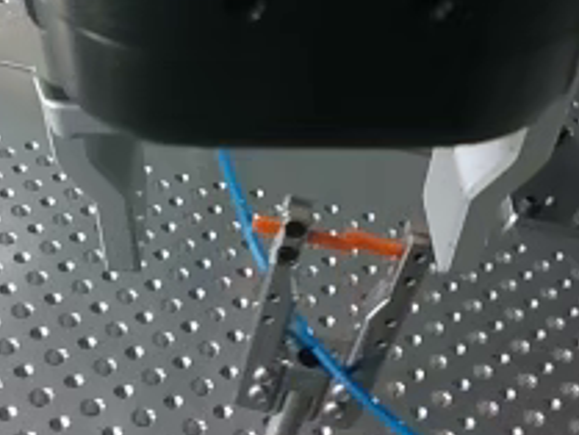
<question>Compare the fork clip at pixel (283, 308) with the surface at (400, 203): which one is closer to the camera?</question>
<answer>It's the fork clip at pixel (283, 308).</answer>
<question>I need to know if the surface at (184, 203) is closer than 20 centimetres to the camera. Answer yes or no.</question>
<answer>No.</answer>
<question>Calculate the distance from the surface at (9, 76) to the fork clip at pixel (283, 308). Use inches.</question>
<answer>Estimated: 13.3 inches.</answer>
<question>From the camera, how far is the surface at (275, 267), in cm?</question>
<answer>I'd estimate 17.8 centimetres.</answer>
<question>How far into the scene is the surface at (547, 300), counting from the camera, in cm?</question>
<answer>Its depth is about 42.3 centimetres.</answer>
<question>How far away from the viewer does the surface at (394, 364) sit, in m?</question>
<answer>It's about 0.369 metres away.</answer>
